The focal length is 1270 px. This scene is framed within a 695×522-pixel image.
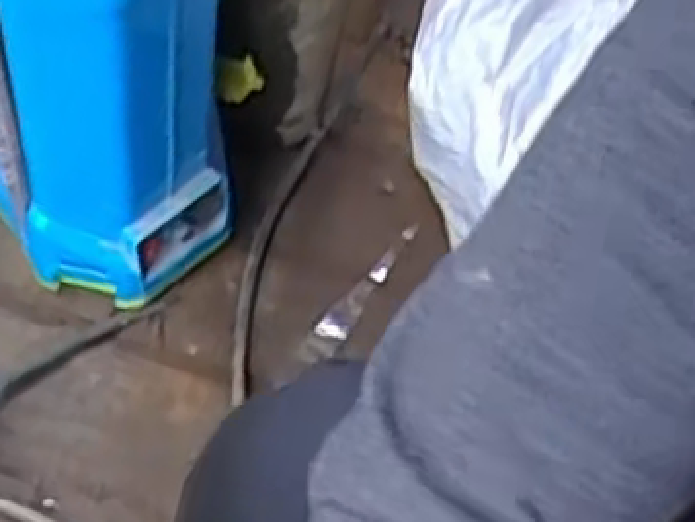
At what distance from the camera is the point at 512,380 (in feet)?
0.82

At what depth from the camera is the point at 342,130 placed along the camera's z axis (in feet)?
3.63

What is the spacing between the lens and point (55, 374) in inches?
37.34

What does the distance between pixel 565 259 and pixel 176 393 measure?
0.74m

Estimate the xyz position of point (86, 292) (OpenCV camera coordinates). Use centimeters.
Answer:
(-20.7, 2.5, 99.1)

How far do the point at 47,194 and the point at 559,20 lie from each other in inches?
15.52

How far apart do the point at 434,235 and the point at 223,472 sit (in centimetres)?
76.0

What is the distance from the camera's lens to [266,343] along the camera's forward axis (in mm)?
999

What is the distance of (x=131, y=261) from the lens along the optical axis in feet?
3.08

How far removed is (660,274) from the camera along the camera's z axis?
9.97 inches

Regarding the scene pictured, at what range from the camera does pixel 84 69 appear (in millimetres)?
778

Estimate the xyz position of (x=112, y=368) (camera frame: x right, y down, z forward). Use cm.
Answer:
(-18.1, 8.2, 95.8)

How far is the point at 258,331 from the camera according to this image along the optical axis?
1012 millimetres

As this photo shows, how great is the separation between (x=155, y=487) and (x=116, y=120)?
0.27 m

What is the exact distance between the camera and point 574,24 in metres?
0.94

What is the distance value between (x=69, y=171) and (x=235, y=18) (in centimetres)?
17.7

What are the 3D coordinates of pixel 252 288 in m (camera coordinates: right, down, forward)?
(-0.077, 0.022, 1.014)
